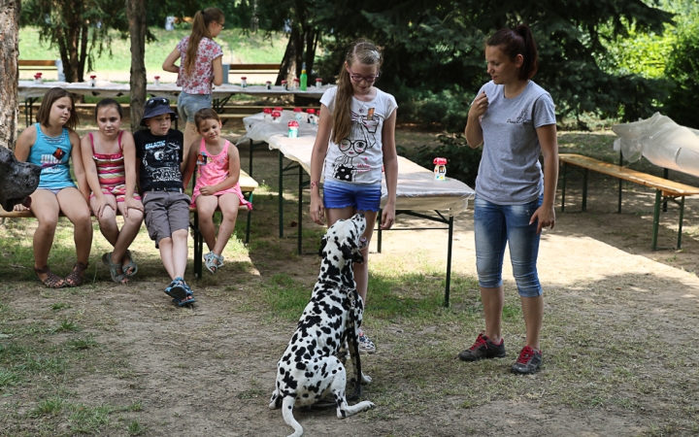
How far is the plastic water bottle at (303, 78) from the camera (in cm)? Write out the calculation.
Edges: (303, 69), (303, 90)
True span ≈ 38.5 cm
Span in the image = 90 - 69 = 21 px
Focal length ≈ 760 px
Depth = focal length · true span / span in the image = 760 · 38.5 / 21 = 1393.3 cm
